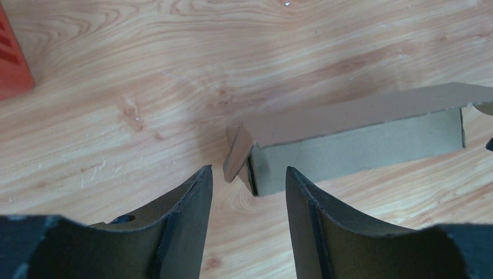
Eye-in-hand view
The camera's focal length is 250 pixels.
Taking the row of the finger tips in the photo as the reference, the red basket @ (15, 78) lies above it.
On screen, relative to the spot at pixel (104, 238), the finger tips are higher.
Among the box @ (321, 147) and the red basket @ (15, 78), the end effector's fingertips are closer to the box.
